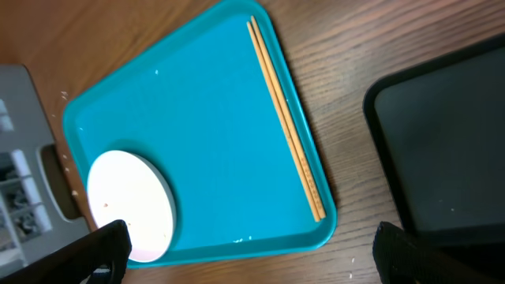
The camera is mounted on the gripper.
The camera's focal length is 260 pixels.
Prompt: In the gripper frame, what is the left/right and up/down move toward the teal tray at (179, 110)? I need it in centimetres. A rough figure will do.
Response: left: 10, down: 4

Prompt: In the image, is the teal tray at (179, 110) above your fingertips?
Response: yes

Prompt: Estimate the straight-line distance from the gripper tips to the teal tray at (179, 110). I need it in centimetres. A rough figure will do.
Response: 29

